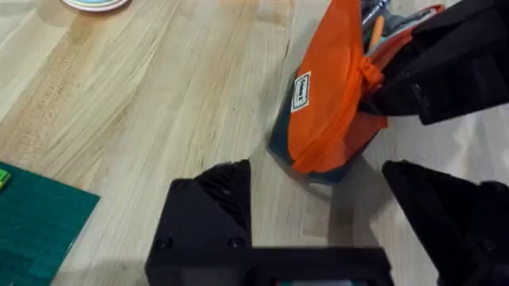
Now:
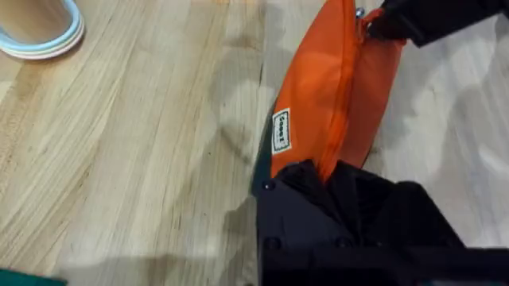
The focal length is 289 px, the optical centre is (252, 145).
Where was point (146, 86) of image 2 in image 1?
[183, 46]
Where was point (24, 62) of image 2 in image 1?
[79, 13]
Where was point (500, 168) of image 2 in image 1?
[507, 158]
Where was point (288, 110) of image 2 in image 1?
[309, 73]
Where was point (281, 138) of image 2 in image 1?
[301, 97]
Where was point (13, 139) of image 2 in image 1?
[65, 75]
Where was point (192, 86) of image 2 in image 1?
[224, 51]
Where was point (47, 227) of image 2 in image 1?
[87, 150]
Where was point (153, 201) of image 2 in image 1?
[181, 142]
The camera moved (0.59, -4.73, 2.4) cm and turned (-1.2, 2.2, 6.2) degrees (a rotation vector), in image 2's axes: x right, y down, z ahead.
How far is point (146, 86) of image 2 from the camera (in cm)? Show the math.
In image 1: (183, 46)
Lens distortion: small
Without the rotation = (183, 46) rotated by (1.2, -2.2, -6.2) degrees = (160, 47)
Disparity in y = 47 − 86 = -39 px
Pixels from centre = 47 − 145 = -98 px
Depth = (focal length × move down − pixels from centre × move ahead) ÷ disparity = (289 × (-4.73) − (-98) × 2.4) ÷ (-39) = (-1366.97 − (-235.2)) ÷ (-39) = -1131.77 ÷ (-39) = 29.0 cm
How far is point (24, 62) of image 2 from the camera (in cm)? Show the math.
In image 1: (79, 13)
Lens distortion: small
Without the rotation = (79, 13) rotated by (1.2, -2.2, -6.2) degrees = (48, 23)
Disparity in y = 23 − 62 = -39 px
Pixels from centre = 23 − 145 = -122 px
Depth = (focal length × move down − pixels from centre × move ahead) ÷ disparity = (289 × (-4.73) − (-122) × 2.4) ÷ (-39) = (-1366.97 − (-292.8)) ÷ (-39) = -1074.17 ÷ (-39) = 27.5 cm
